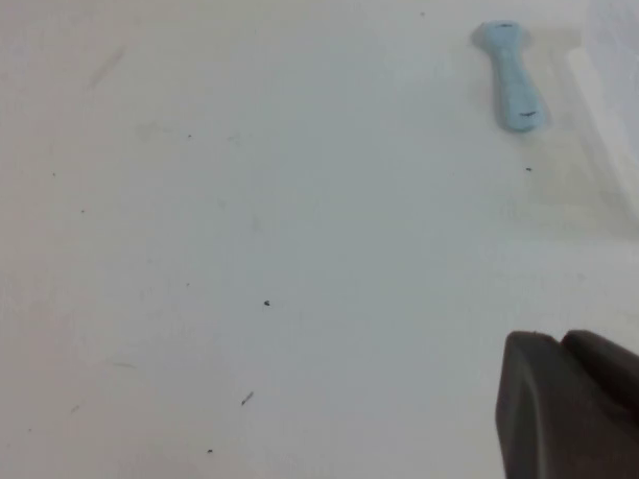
Need depth of the surface at <300, 349> from the camera. Report lengths in cm. Leave out the unit. Answer: 27.3
What is the distance between the surface at <300, 349> and the surface at <226, 276>, measured point to point? Report lengths in cm. Leave out the unit. Answer: 6.0
How do the surface at <528, 426> and the surface at <73, 348> compare, which is closer to the camera? Answer: surface at <528, 426>
please estimate depth for the surface at <226, 276>
Report lengths in cm. Leave out the unit. Answer: 31.0
How far back from the lens is the surface at <58, 79>? Report lengths in cm. Leave out the unit. Answer: 47.3
I'd like the distance from the camera to the surface at <193, 153>. Report lengths in cm. Leave out the unit. Answer: 39.2
Kindly provide the distance between the surface at <528, 426> and the surface at <549, 447>. Report lengths in cm. Leave out the unit. Answer: 2.2
